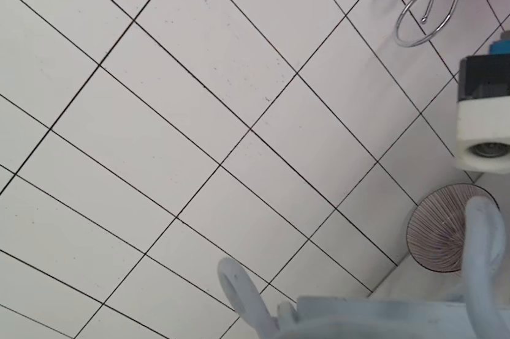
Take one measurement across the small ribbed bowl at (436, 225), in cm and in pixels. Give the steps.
Real size ≈ 10.8 cm
Opposite edges: (423, 266), (466, 183)
Size in pixels = sqrt((466 - 423)^2 + (266 - 183)^2) = 93 px
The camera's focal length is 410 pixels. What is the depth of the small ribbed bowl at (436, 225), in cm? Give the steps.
Distance from the camera = focal length * real size / size in pixels = 410 * 10.8 / 93 = 47.6 cm
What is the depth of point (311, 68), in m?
0.452
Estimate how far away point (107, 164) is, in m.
0.432
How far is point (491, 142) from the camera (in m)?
0.198
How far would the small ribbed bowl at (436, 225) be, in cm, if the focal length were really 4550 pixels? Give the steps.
Distance from the camera = focal length * real size / size in pixels = 4550 * 10.8 / 93 = 528.4 cm
